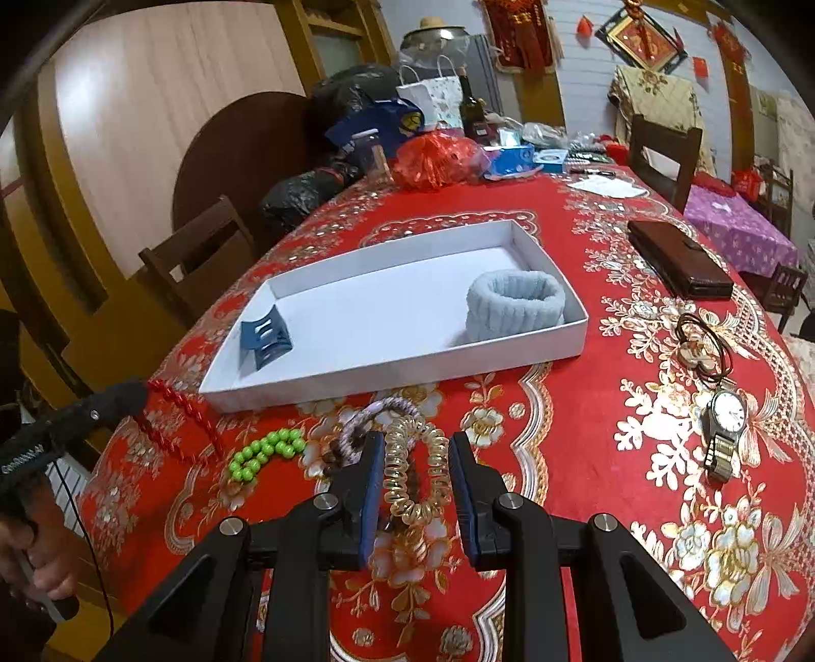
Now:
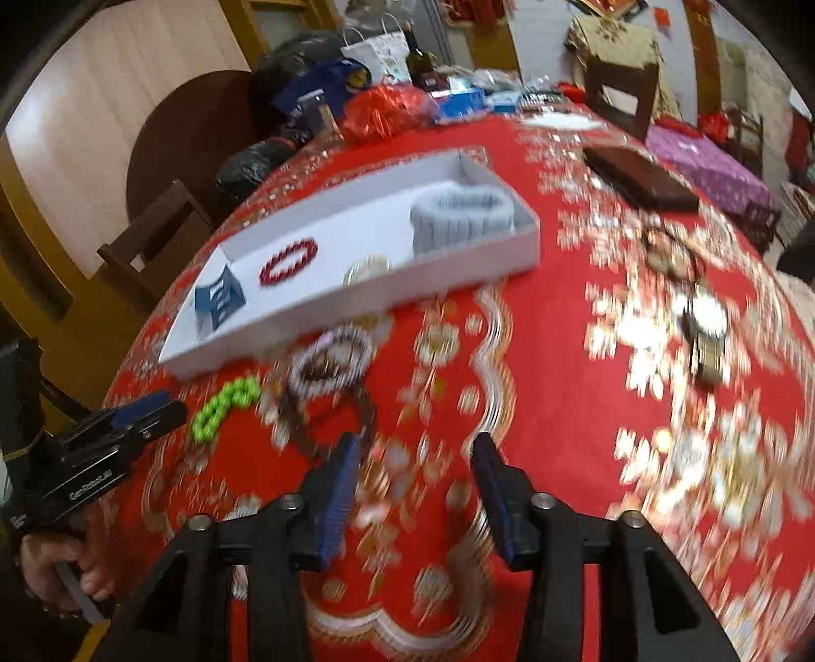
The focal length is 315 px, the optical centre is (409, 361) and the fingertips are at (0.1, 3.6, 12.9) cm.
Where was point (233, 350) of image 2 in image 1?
[277, 397]
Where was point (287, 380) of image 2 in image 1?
[334, 441]
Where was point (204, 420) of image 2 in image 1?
[243, 461]
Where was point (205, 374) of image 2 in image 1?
[246, 413]
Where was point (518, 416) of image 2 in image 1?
[548, 500]
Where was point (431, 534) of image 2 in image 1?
[460, 599]
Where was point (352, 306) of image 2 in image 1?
[403, 377]
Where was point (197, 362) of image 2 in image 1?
[239, 401]
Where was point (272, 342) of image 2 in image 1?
[319, 398]
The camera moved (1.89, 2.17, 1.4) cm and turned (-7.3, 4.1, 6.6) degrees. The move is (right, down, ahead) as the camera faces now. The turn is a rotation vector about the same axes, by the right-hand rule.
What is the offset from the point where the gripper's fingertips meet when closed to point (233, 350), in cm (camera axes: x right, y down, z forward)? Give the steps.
Same point in image 1: (277, 397)
Lens distortion: too large to triangulate
Depth by eye ≈ 22.7 cm
Right of the camera ≈ -14.3 cm
Down from the camera ≈ -0.9 cm
Offset = (right, down, depth) − fingertips = (-14.3, -0.9, 22.7) − (0.1, 3.6, 12.9) = (-14.4, -4.5, 9.8) cm
Would closing now pinch that exact spot? no
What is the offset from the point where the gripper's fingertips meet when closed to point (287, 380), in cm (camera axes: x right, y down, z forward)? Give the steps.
Same point in image 1: (334, 441)
Lens distortion: too large to triangulate
Depth by eye ≈ 20.6 cm
Right of the camera ≈ -8.5 cm
Down from the camera ≈ 1.3 cm
Offset = (right, down, depth) − fingertips = (-8.5, 1.3, 20.6) − (0.1, 3.6, 12.9) = (-8.6, -2.3, 7.7) cm
Would closing now pinch that exact spot? no
